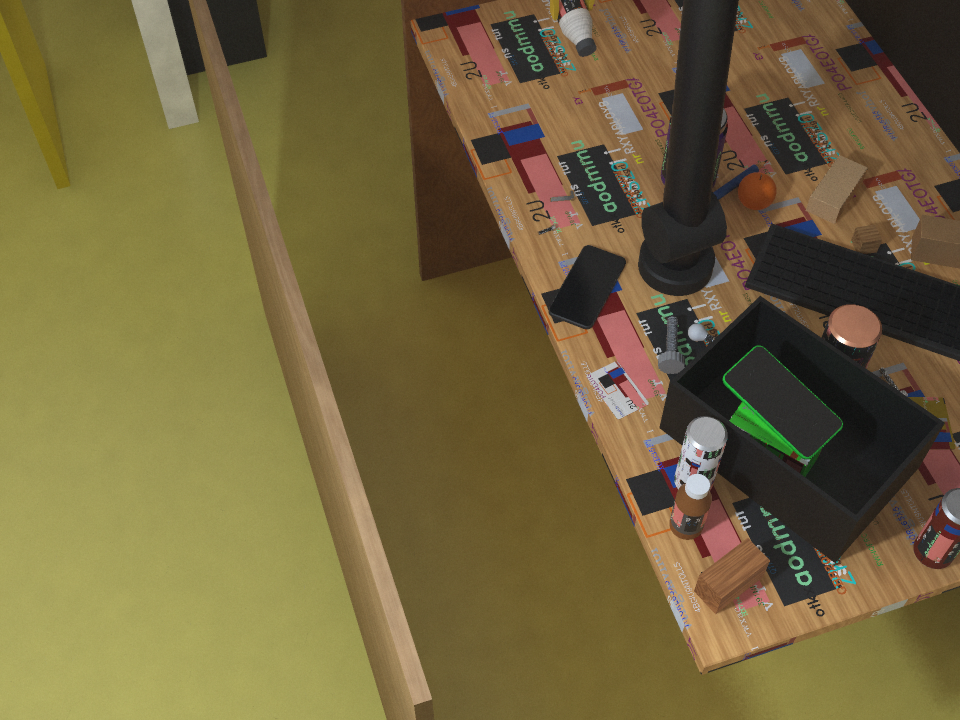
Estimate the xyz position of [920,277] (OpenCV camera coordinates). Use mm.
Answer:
(669, -125, 1910)

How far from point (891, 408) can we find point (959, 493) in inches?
6.56

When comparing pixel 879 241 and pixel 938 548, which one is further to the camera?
pixel 879 241

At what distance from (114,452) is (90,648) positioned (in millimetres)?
431

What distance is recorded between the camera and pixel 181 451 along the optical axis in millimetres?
2640

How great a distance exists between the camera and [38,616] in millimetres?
2435

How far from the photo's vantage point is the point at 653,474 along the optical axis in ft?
5.707

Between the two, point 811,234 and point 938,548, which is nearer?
point 938,548

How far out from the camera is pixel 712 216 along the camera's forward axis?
5.981 feet

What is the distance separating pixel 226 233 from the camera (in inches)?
117.02

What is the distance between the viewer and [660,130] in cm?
210.7

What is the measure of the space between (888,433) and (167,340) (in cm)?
165.5

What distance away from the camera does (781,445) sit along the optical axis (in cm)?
167.0

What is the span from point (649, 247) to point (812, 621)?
597 millimetres

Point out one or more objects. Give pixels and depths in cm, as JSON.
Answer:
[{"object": "bolt", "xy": [671, 354], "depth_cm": 180.7}, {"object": "bottle", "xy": [691, 507], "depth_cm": 161.5}]

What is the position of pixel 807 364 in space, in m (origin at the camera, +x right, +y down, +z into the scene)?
(0.461, 0.006, 1.770)

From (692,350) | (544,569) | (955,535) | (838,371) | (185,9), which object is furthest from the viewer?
(185,9)

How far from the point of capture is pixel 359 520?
4.711 feet
